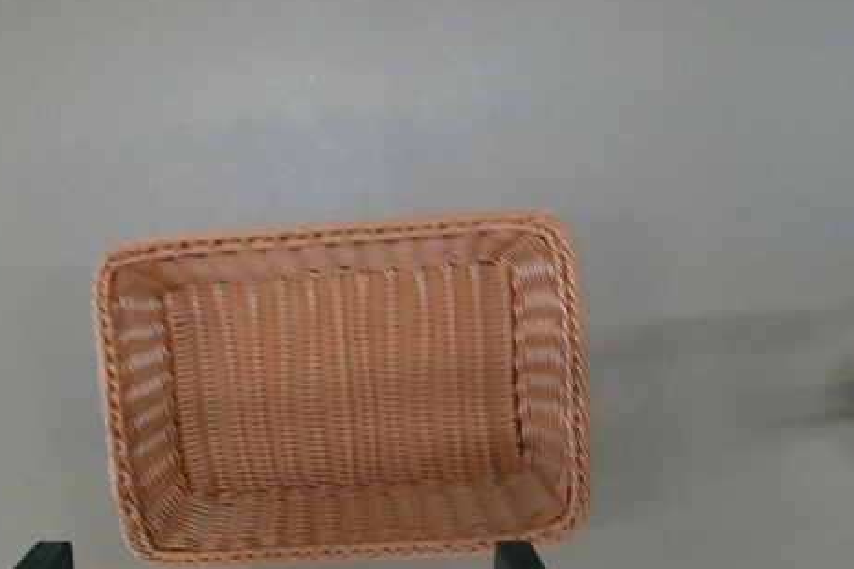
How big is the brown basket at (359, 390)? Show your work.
Physical span ~ 34.2 cm
Edges: (105, 409), (583, 376)
Span in the image = sqrt((583 - 105)**2 + (409 - 376)**2) = 479 px
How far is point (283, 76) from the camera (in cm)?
55.8
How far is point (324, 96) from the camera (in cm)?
55.8
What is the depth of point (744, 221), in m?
0.551
